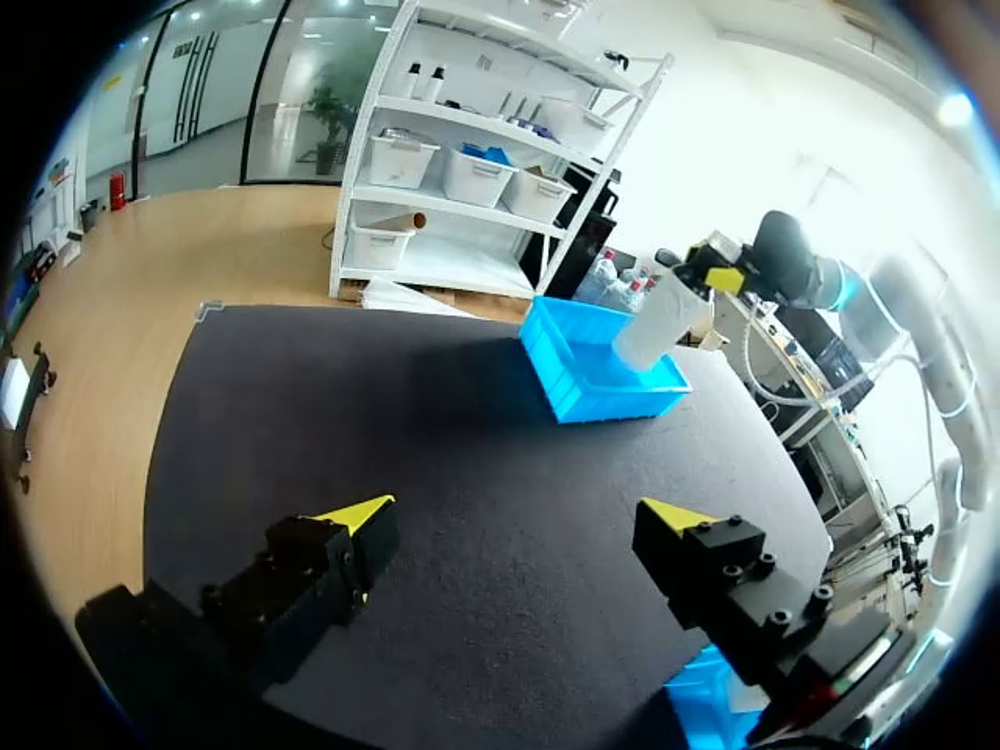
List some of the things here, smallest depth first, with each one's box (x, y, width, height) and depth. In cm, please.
blue plastic bin: [520, 297, 171, 126]; 51.5 cm
white metal shelf: [375, 95, 227, 77]; 105.8 cm
white storage bin: [370, 136, 71, 53]; 106.7 cm
white storage bin: [536, 97, 76, 59]; 114.7 cm
white storage bin: [444, 147, 73, 61]; 120.3 cm
white metal shelf: [352, 170, 214, 69]; 120.7 cm
cardboard tube: [366, 212, 61, 19]; 130.1 cm
white storage bin: [345, 217, 71, 53]; 131.9 cm
white storage bin: [503, 170, 74, 53]; 135.4 cm
white metal shelf: [341, 233, 193, 67]; 162.0 cm
plastic bottle: [606, 278, 38, 36]; 180.9 cm
plastic bottle: [573, 250, 44, 55]; 194.3 cm

